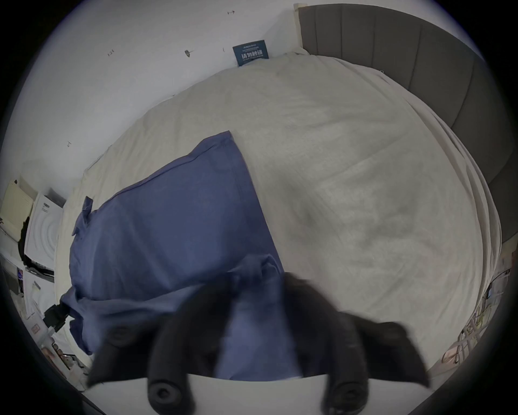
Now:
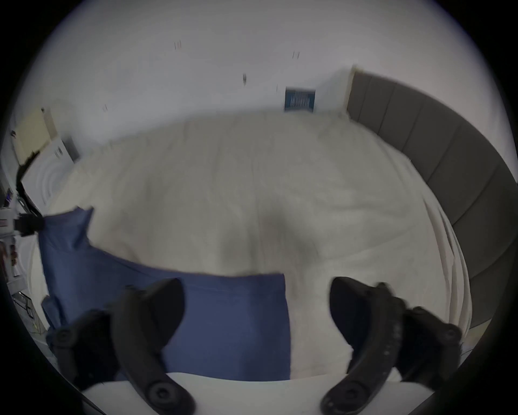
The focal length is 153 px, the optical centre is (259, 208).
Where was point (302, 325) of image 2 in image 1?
[311, 270]
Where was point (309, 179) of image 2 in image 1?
[274, 110]
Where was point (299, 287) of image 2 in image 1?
[293, 223]
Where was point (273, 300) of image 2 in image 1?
[265, 247]
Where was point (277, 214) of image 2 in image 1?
[246, 153]
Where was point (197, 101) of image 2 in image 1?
[150, 94]
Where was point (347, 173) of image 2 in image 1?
[315, 94]
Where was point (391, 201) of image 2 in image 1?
[374, 109]
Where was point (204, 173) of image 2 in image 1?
[167, 148]
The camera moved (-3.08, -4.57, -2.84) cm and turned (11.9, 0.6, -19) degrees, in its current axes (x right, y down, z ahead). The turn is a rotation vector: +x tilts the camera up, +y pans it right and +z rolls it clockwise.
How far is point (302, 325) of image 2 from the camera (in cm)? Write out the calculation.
Match in image 1: (311, 270)
Lens distortion: too large to triangulate
Estimated depth ≈ 14.8 cm
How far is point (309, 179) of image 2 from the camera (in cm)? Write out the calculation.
Match in image 1: (274, 110)
Lens distortion: too large to triangulate
Estimated depth ≈ 29.1 cm
